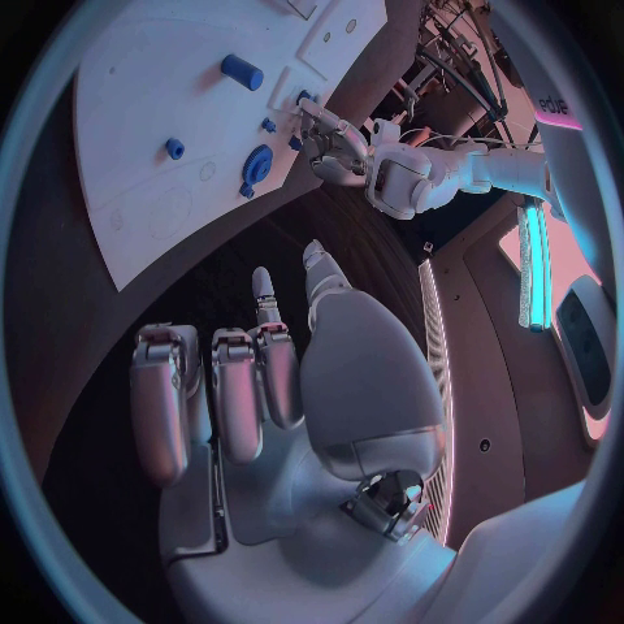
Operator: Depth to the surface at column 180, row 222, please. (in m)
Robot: Approximately 0.192 m.
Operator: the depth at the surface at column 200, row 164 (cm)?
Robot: Approximately 15.6 cm.
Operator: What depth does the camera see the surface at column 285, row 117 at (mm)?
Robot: Approximately 217 mm.
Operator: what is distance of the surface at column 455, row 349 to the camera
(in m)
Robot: Approximately 1.378 m.
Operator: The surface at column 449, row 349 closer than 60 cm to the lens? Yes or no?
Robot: No.
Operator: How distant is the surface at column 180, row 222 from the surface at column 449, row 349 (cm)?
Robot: Approximately 211.2 cm.
